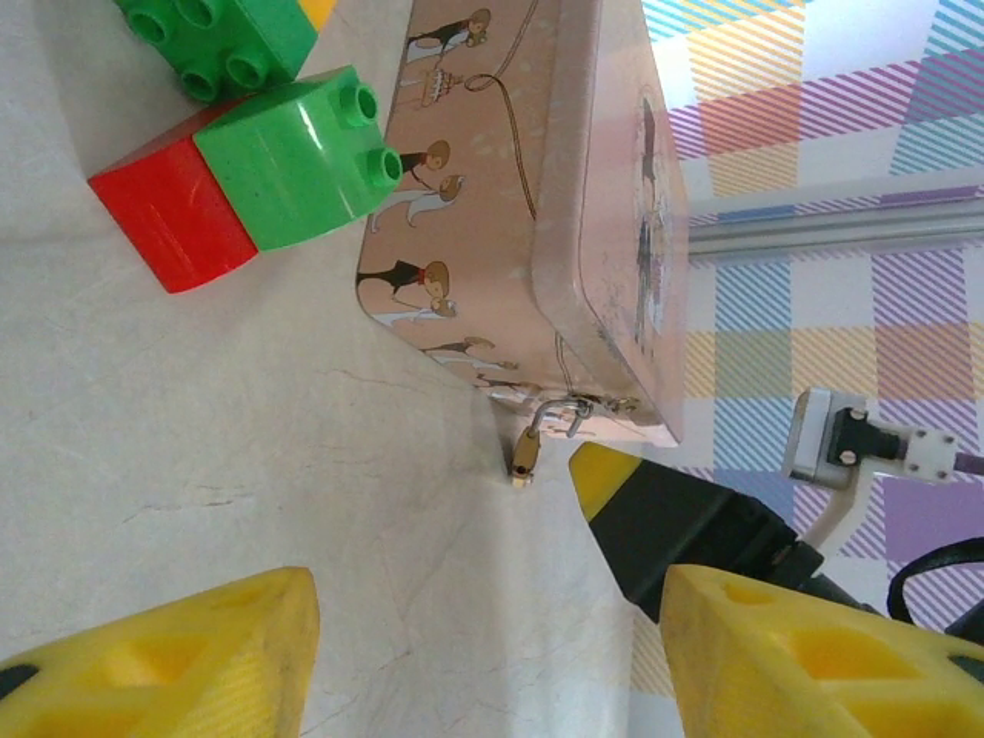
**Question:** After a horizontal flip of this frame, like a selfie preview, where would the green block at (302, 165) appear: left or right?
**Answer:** Right.

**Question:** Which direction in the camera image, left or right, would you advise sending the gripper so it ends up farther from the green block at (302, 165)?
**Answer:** Right.

